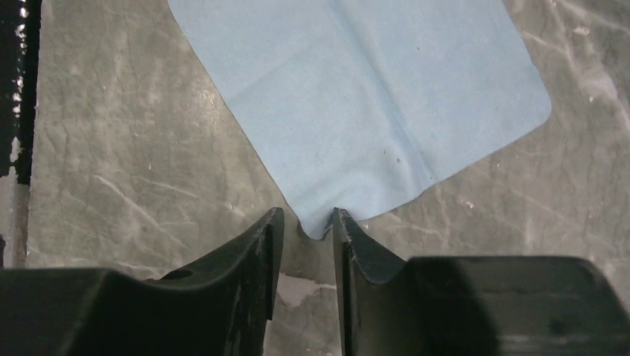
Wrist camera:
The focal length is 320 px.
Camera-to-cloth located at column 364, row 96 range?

approx. 15 centimetres

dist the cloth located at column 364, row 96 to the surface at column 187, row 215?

approx. 10 centimetres

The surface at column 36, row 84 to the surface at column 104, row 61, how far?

approx. 3 centimetres

